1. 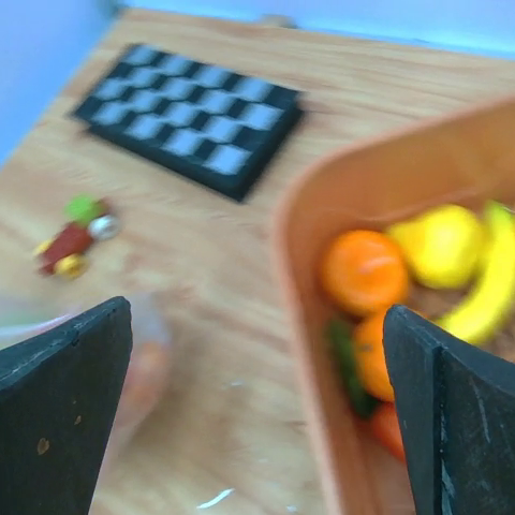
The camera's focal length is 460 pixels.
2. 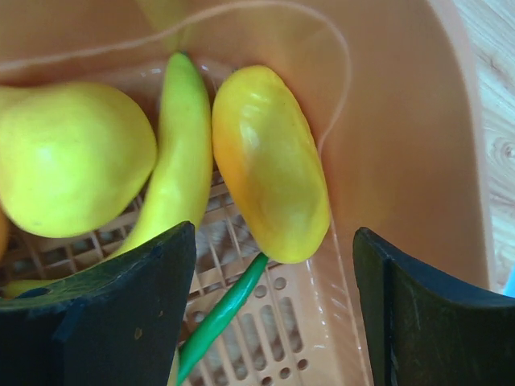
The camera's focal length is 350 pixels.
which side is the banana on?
left
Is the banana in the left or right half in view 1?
right
